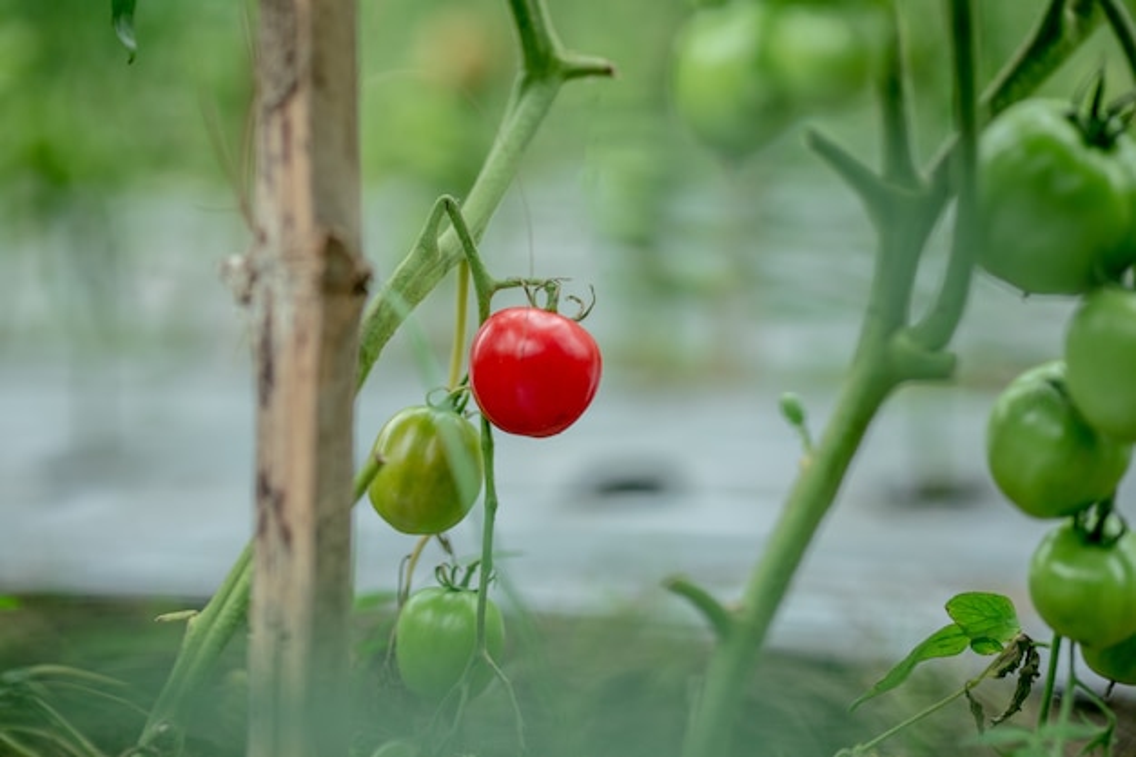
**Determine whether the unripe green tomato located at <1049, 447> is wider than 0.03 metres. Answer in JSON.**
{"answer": true}

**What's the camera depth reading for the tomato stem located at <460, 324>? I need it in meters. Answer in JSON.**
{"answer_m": 0.921}

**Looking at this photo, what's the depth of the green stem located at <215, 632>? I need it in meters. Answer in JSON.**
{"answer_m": 0.886}

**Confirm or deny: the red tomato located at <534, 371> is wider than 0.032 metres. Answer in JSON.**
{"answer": true}

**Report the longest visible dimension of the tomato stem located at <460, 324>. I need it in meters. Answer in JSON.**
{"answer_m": 0.055}

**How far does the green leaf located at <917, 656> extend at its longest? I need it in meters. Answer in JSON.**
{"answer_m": 0.057}

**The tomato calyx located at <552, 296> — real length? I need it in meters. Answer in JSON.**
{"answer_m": 0.038}

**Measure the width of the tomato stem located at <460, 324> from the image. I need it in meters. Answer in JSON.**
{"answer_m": 0.005}

